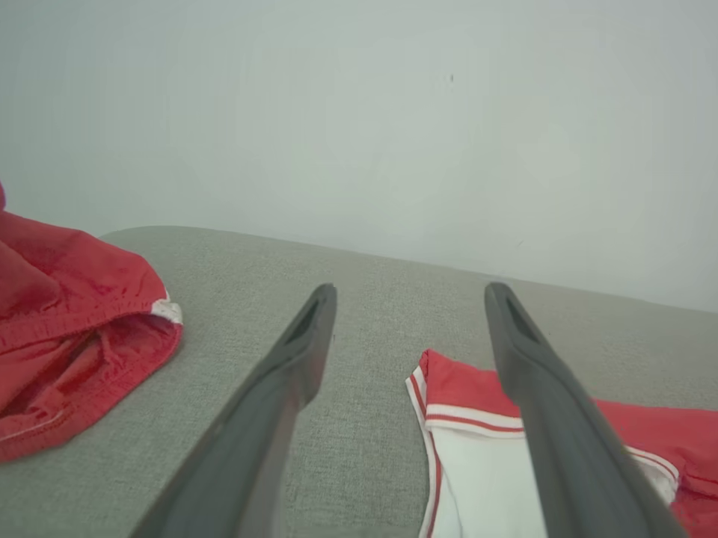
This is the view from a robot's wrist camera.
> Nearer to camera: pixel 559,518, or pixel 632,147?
pixel 559,518
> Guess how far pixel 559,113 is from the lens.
~0.546 m
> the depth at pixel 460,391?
~0.250 m
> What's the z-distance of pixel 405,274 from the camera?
~0.449 m
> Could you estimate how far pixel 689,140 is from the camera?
~0.533 m
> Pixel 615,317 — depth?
~0.416 m
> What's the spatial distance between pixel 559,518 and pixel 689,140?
~0.743 m
